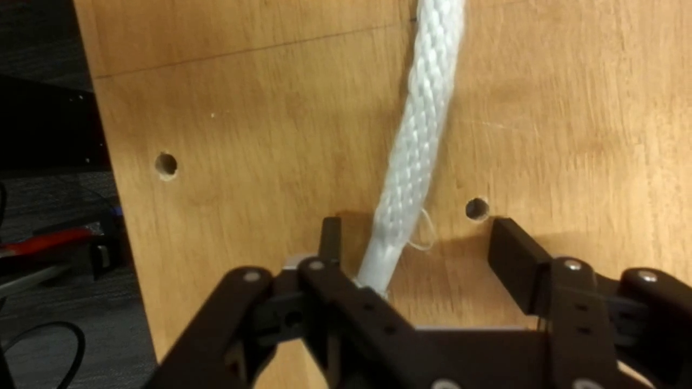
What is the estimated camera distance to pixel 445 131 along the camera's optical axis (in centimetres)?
16.3

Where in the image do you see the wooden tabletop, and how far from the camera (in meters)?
(259, 140), 0.165 meters

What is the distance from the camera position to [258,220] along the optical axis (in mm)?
170

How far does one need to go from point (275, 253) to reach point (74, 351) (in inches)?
44.68

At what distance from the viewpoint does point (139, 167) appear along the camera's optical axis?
0.169 meters

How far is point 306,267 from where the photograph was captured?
119mm

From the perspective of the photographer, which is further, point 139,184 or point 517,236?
point 139,184

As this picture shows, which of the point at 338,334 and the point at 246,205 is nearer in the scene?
the point at 338,334

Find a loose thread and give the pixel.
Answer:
[421,247]

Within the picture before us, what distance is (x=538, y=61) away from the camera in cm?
15.8

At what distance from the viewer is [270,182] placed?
0.549ft

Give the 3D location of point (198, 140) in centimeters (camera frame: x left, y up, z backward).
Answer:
(6.3, 2.4, -16.6)

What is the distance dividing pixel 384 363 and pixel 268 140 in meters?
0.112

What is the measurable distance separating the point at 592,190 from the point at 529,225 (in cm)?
2.9

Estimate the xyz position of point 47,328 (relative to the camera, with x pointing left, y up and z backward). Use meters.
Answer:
(0.763, -0.334, -1.008)

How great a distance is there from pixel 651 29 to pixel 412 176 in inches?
4.33

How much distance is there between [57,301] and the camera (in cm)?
99.1

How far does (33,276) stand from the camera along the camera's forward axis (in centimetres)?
20.6

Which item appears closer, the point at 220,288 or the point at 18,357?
the point at 220,288

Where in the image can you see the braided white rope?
(416, 152)
